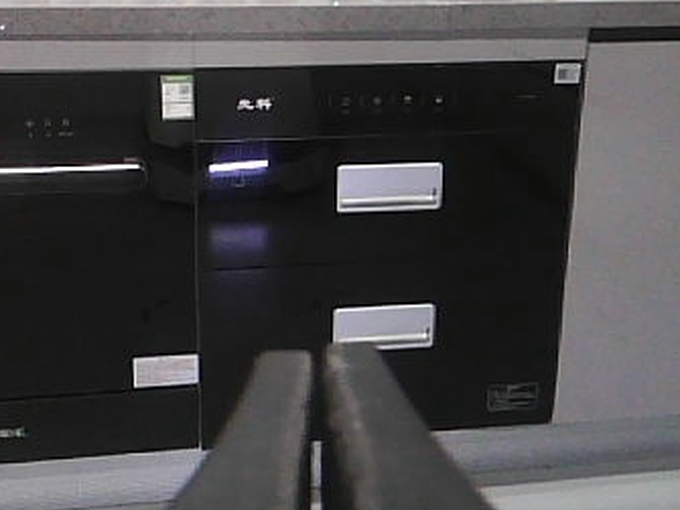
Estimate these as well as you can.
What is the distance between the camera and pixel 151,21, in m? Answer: About 1.33 meters from the camera.
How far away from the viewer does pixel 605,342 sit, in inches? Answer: Somewhere near 66 inches.
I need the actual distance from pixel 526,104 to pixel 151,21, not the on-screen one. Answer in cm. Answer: Estimated: 57 centimeters.
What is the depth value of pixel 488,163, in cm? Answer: It's roughly 152 centimeters from the lens.
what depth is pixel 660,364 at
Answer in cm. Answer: 173 centimeters, roughly.
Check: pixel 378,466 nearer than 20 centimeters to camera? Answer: yes
